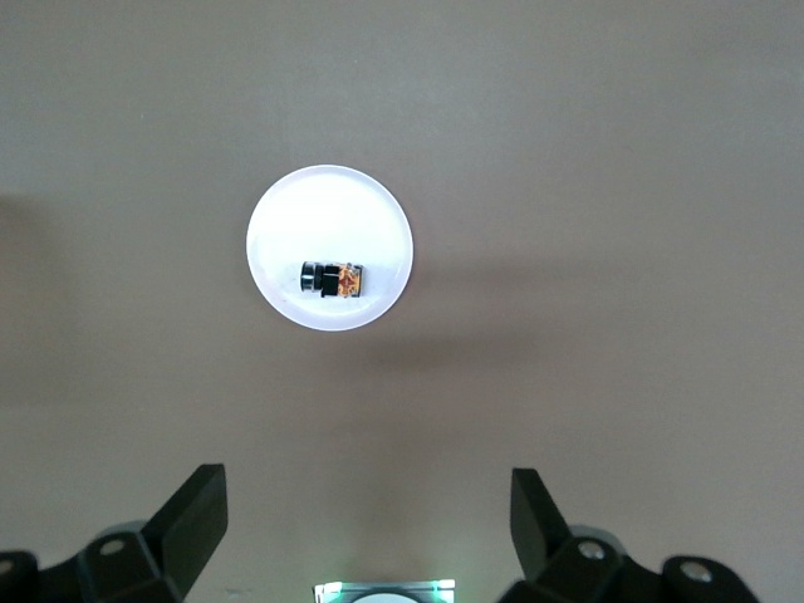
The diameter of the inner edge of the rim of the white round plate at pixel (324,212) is 17 centimetres.
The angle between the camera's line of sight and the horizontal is 77 degrees.
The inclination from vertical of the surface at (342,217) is 88 degrees.
